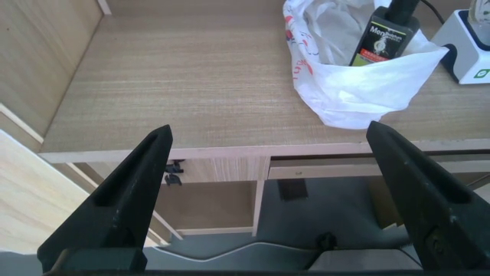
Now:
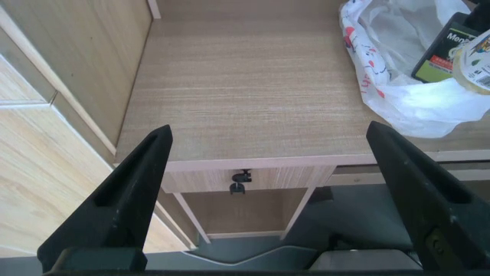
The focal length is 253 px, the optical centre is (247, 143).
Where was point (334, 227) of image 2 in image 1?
[307, 224]
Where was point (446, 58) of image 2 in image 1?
[373, 51]
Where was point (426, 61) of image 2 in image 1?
[358, 55]
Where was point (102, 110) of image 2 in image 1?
[24, 100]
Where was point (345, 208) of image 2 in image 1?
[319, 205]
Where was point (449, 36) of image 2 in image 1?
[372, 29]
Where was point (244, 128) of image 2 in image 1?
[172, 119]
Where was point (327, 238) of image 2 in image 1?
[299, 234]
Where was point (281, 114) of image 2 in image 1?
[211, 106]
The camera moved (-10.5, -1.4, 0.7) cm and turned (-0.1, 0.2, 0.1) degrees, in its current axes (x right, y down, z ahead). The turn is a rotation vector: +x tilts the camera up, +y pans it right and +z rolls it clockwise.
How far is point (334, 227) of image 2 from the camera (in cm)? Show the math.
Same point in image 1: (307, 224)
Lens distortion: small
Corrected for the turn = (307, 224) rotated by (0.1, -0.2, -0.1) degrees = (306, 223)
Parallax in x = 306 - 334 = -28 px
Pixels from centre = 306 - 247 = 59 px
Depth = (focal length * move right - pixels from centre * move ahead) / parallax = (253 * (-10.5) - 59 * 0.7) / (-28) = (-2656.5 - 41.3) / (-28) = -2697.8 / (-28) = 96.4 cm
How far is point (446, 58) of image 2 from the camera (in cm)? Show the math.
Same point in image 1: (373, 51)
Lens distortion: small
Corrected for the turn = (373, 51) rotated by (0.1, -0.2, -0.1) degrees = (372, 50)
Parallax in x = 372 - 446 = -74 px
Pixels from centre = 372 - 247 = 125 px
Depth = (focal length * move right - pixels from centre * move ahead) / parallax = (253 * (-10.5) - 125 * 0.7) / (-74) = (-2656.5 - 87.5) / (-74) = -2744 / (-74) = 37.1 cm
